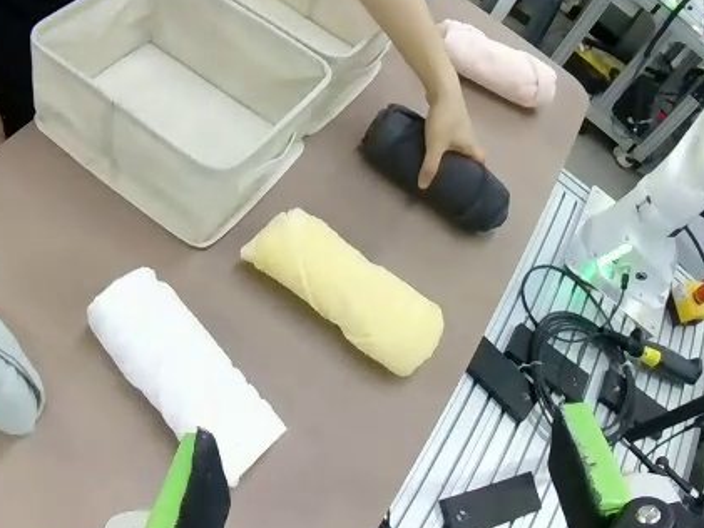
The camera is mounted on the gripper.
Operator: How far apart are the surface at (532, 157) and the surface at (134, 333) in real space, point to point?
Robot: About 66.6 centimetres.
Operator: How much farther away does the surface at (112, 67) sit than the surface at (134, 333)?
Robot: About 20.4 centimetres.
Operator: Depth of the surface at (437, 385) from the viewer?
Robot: About 67.5 centimetres.
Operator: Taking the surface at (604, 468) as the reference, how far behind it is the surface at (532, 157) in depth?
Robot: About 82.0 centimetres.
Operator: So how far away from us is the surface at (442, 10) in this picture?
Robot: About 103.5 centimetres.
